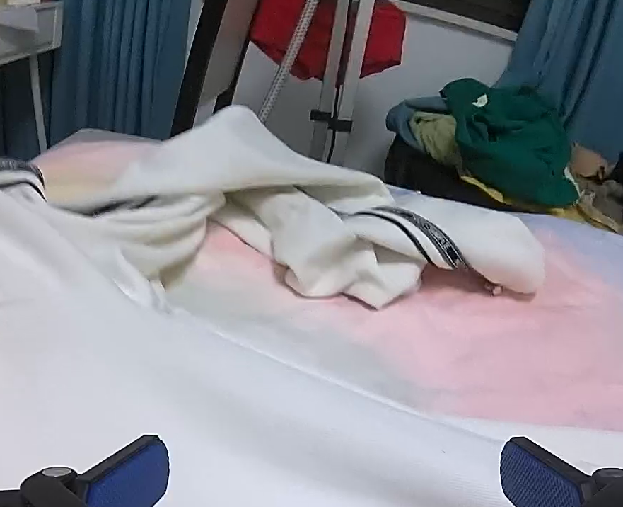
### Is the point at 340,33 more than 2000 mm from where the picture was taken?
No

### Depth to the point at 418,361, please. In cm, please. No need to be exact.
Estimated at 42 cm.

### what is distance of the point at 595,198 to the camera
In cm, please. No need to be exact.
The depth is 144 cm.

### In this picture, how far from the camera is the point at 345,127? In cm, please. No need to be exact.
It's 124 cm away.

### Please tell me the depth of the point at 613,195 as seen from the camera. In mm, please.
I'd say 1427 mm.

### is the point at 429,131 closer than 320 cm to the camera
Yes

